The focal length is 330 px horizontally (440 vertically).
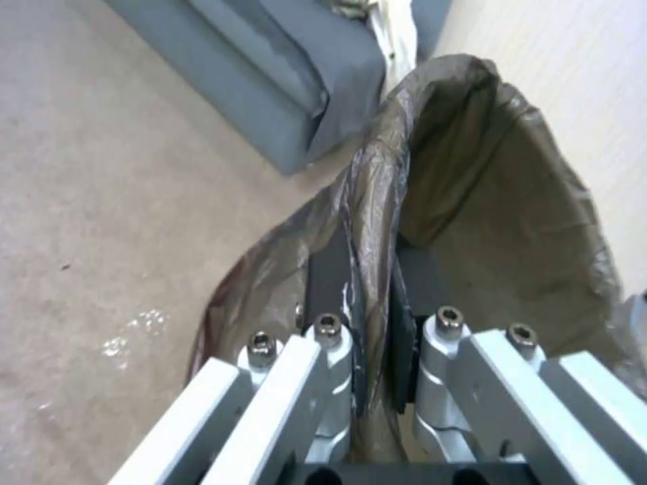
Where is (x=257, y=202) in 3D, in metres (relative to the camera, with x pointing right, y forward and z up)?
(-0.167, 0.841, 0.087)

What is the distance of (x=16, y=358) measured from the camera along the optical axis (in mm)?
445

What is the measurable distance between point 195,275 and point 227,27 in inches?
19.63

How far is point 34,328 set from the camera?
18.74 inches

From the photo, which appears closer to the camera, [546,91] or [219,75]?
[219,75]

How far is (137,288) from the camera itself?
0.583m

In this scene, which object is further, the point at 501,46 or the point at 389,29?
the point at 501,46

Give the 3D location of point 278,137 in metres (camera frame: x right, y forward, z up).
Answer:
(-0.123, 0.891, 0.223)

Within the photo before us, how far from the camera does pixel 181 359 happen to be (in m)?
0.551

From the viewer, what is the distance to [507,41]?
1182 millimetres

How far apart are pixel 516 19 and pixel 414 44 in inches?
15.21

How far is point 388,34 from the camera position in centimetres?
102.0

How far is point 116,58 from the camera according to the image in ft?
3.045

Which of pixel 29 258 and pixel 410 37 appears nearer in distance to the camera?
pixel 29 258

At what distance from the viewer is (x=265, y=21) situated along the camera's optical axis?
0.785 m

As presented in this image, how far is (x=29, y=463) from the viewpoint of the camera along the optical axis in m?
0.393

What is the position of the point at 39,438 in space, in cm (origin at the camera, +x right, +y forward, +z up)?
(-35.5, 41.0, -17.8)

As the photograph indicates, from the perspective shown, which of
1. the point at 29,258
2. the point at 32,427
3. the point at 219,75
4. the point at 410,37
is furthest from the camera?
the point at 410,37

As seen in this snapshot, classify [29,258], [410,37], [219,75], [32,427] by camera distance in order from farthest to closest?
[410,37], [219,75], [29,258], [32,427]

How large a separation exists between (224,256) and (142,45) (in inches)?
26.81

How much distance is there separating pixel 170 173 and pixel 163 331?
0.324m

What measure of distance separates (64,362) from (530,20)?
4.789 ft

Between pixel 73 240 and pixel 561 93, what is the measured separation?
146.3 centimetres
